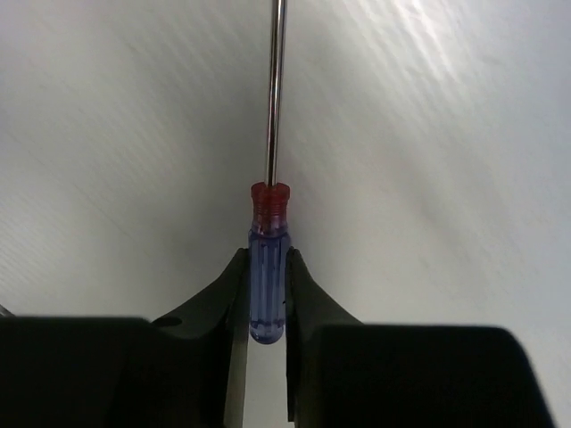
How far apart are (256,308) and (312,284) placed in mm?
45

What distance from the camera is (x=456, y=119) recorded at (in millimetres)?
126

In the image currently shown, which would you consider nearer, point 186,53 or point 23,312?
point 186,53

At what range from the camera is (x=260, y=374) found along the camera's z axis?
0.196 m

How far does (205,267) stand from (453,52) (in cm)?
13.1

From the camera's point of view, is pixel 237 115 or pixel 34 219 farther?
pixel 34 219

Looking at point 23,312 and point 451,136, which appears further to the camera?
point 23,312

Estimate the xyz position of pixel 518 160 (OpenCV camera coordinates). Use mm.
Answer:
(88, -22, 131)

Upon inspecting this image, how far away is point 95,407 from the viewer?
0.098 ft

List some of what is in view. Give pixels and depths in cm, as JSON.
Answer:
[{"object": "screwdriver", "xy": [268, 286], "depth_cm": 13.8}]

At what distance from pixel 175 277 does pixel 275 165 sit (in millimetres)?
77

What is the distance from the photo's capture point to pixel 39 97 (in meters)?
0.133

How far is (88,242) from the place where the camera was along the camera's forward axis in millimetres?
162

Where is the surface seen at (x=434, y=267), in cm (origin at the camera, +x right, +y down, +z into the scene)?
(6.6, 2.1, 15.5)

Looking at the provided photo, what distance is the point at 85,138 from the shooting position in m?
0.139

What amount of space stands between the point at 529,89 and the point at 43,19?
0.170 m

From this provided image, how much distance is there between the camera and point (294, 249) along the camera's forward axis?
149 millimetres

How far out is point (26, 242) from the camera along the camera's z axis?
16.5 cm
